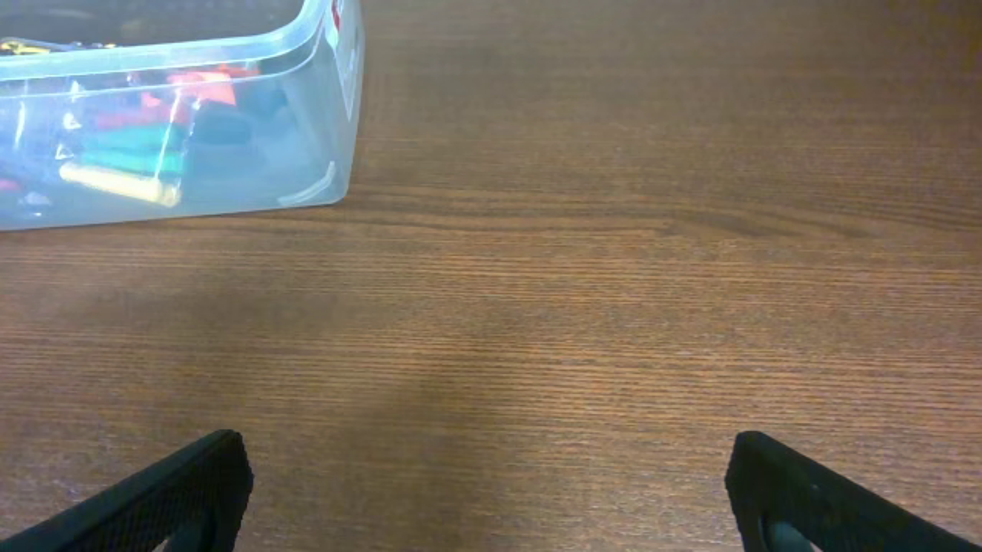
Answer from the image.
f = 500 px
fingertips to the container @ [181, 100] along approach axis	5.5 inches.
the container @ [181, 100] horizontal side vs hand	Left.
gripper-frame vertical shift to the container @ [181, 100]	2.0 inches up.
